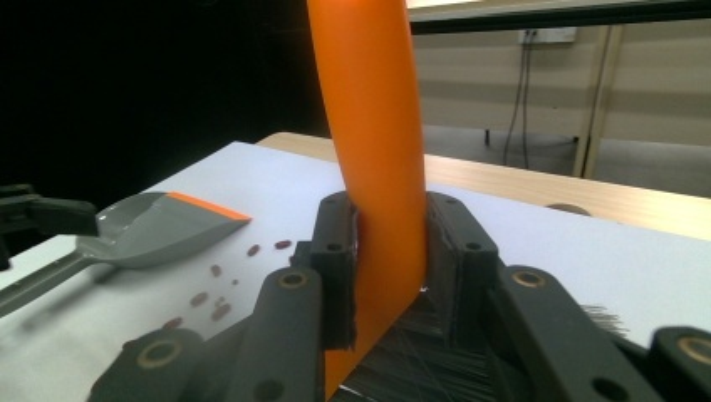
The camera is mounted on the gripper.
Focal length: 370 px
Prompt: Any idea how far point 32,41 is from point 535,92 (millimetres)? No need to be exact. Just the number.
Response: 1461

Prompt: Next, the distance between point 408,111 and point 532,360. Give it in millimetres. No need to be exact. Just the number.
Response: 57

Prompt: How much distance lies between point 51,201 and point 508,221, point to point (millimetres)? No need to be exact. Just the number.
Response: 370

Prompt: Looking at this photo, what's the depth of point 408,111 (millimetres)? No need to be exact. Just the number.
Response: 86

Prompt: Of point 532,360 and point 535,92, which has the smaller depth?
Response: point 532,360

Prompt: Farther one, point 639,287 or point 508,221?
Response: point 508,221

Prompt: closer to camera: point 32,41 or point 51,201?
Response: point 51,201

